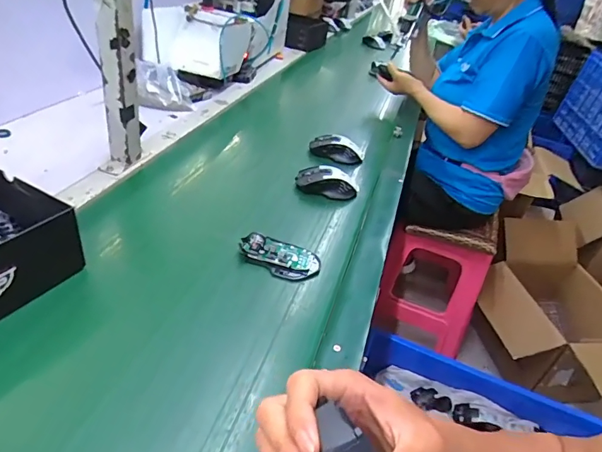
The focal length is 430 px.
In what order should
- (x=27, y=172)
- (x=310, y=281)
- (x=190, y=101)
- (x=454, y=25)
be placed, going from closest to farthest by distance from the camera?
(x=310, y=281)
(x=27, y=172)
(x=190, y=101)
(x=454, y=25)

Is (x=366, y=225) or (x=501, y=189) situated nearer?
(x=366, y=225)

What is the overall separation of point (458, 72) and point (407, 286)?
38.41 inches

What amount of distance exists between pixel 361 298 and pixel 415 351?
63.3 cm

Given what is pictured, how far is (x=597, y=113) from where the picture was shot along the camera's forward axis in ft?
6.890

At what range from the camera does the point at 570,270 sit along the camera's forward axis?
4.871ft

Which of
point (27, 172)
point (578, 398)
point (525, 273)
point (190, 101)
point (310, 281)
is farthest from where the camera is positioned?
point (525, 273)

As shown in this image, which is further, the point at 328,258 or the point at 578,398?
the point at 578,398

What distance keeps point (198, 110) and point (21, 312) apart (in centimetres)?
63.2

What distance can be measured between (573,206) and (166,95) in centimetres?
193.5

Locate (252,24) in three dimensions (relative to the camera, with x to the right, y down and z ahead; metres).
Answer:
(-0.134, -0.551, 1.175)

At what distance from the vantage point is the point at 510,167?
1110 millimetres

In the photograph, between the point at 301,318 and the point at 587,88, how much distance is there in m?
2.347

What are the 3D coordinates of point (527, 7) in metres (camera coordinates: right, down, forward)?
(0.506, -0.487, 0.955)

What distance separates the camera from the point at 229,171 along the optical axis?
1.026 m

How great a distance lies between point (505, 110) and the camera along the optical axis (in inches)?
39.60

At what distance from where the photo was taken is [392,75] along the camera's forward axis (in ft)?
3.832

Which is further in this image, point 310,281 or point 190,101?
point 190,101

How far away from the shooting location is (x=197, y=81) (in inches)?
43.51

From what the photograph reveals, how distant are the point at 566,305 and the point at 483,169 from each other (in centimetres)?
79.7

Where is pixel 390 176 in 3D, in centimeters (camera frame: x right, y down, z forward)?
(18.3, -10.1, 87.2)

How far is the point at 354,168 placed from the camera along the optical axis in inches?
34.76

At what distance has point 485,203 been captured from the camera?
116.4 cm
